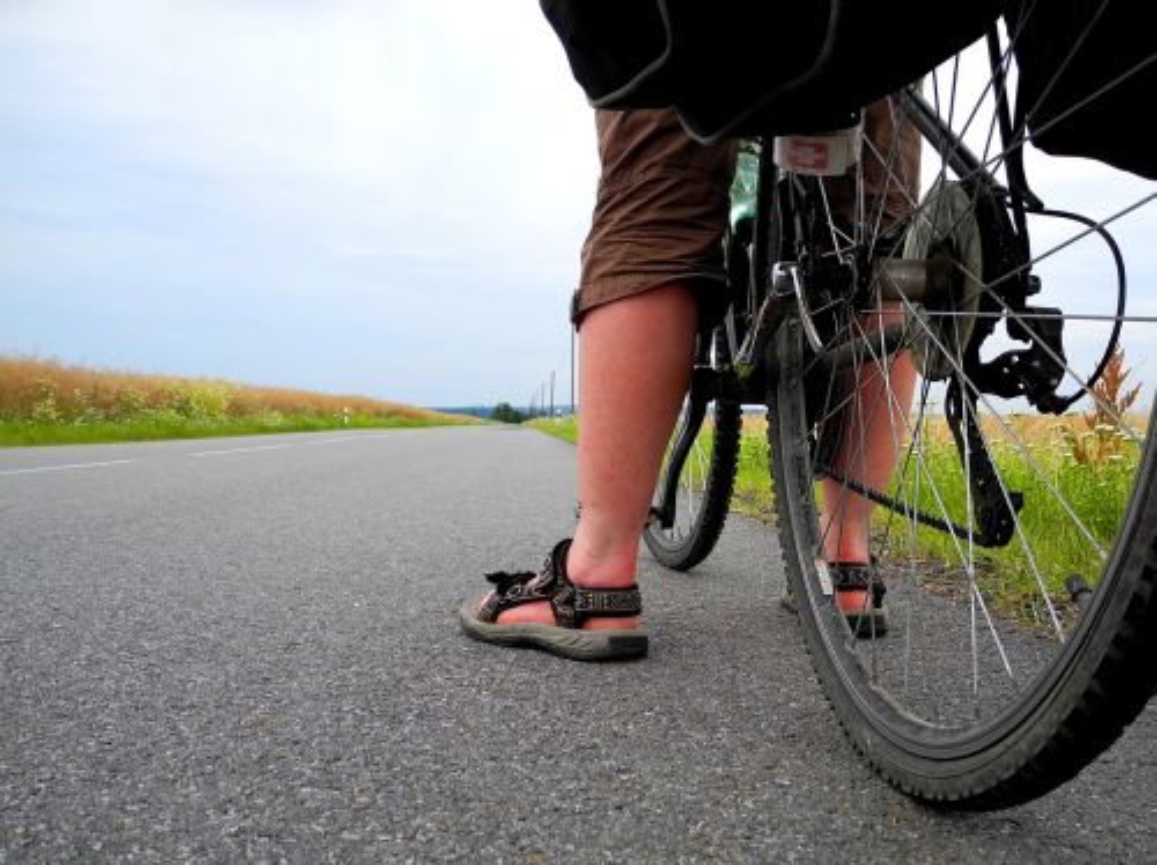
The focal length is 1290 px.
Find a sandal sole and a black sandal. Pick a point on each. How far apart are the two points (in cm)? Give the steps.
Sandal sole: at (558, 639), depth ≈ 168.9 cm
Black sandal: at (563, 609), depth ≈ 173.1 cm
Offset in the image plane ≈ 3.4 cm
Depth offset = 173.1 − 168.9 = 4.2 cm
Straight-line distance = √(offset in the image plane² + depth offset²) = √(3.4² + 4.2²) = 5.4 cm
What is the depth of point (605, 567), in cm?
173.1
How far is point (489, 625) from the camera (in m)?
1.757
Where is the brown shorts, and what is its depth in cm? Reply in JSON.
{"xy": [688, 202], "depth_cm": 163.9}
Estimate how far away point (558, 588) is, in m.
1.757
